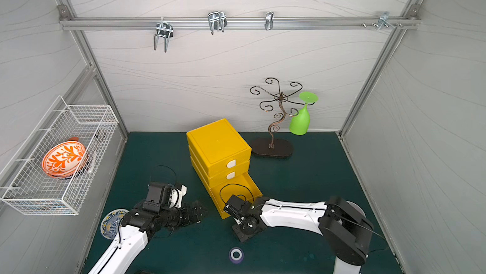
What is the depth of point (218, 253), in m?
0.84
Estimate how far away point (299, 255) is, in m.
0.84
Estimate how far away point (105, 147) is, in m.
0.74
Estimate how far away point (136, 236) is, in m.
0.53
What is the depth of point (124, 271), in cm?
49.1
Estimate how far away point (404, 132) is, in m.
0.86
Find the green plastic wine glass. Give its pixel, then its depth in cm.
(299, 124), 97.6 cm
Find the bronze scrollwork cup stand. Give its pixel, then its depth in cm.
(269, 147), 115.8 cm
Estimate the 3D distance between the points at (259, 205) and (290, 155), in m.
0.55
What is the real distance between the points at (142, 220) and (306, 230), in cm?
40.2
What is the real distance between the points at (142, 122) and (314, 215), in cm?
99.9
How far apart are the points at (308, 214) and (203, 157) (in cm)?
44.6
